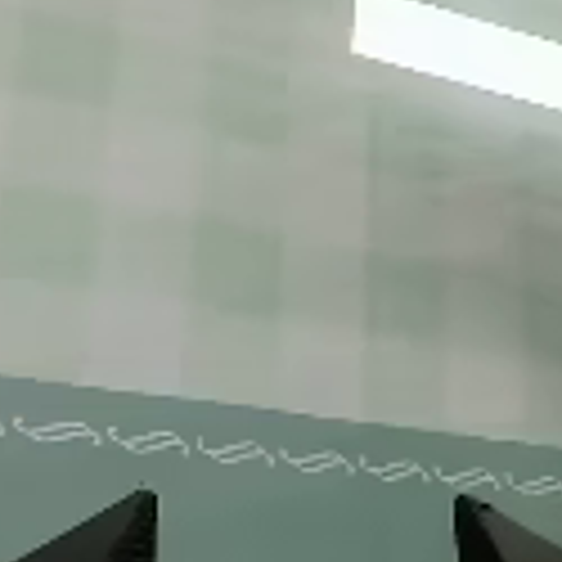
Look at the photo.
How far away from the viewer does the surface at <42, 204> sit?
425 millimetres
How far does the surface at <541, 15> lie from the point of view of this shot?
557 millimetres
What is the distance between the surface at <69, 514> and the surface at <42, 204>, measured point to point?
121 millimetres
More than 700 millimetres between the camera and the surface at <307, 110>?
nope
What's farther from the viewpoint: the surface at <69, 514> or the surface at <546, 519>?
the surface at <546, 519>
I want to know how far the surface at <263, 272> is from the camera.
449 millimetres
